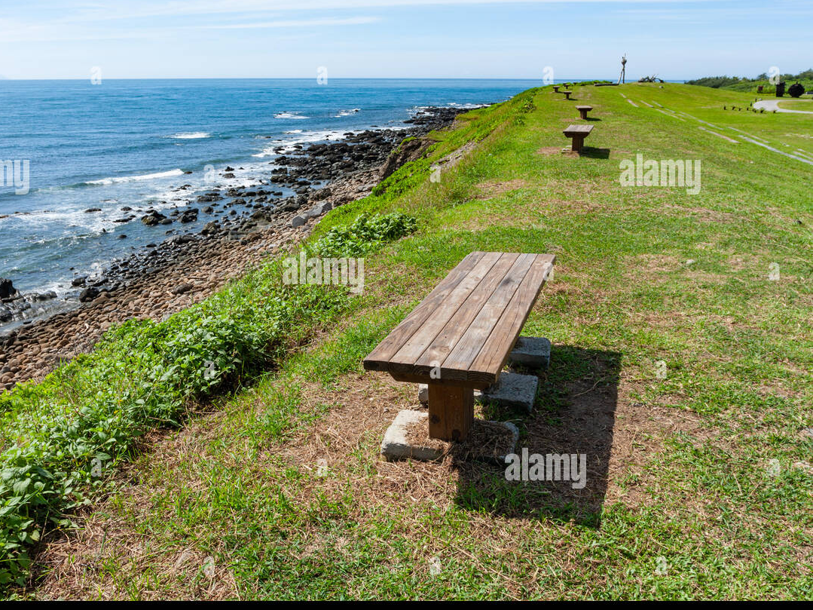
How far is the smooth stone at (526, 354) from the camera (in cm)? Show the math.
Endpoints: (509, 353), (550, 353)
Actual size ≈ 37.1 cm
Apparent size = 550 - 509 = 41 px
Focal length ≈ 590 px
Depth = focal length * actual size / apparent size = 590 * 37.1 / 41 = 533.9 cm
